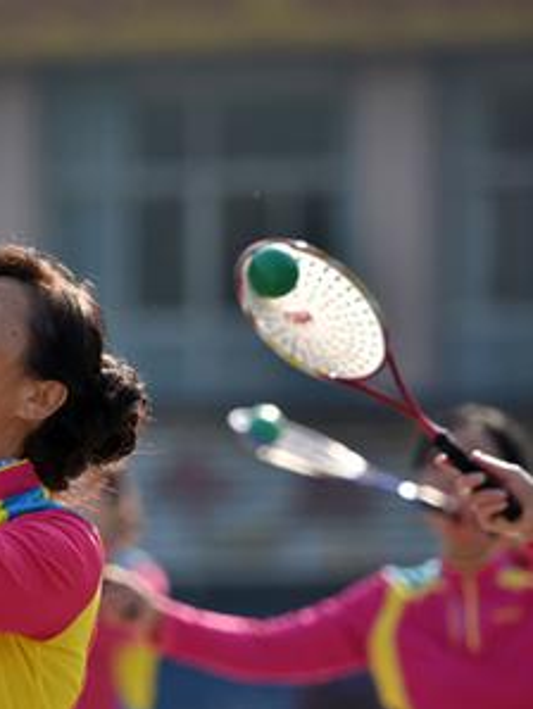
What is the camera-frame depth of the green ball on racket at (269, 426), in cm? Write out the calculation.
Edges: (265, 403), (265, 444)
True size across the line of sight ≈ 10.3 cm
Size in the image = 444 − 403 = 41 px
Focal length ≈ 5440 px
Depth = focal length × true size / size in the image = 5440 × 10.3 / 41 = 1366.6 cm
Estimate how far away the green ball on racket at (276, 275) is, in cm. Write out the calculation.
Edges: (246, 273), (300, 273)
True size across the line of sight ≈ 10.6 cm
Size in the image = 300 − 246 = 54 px
Depth = focal length × true size / size in the image = 5440 × 10.6 / 54 = 1067.9 cm
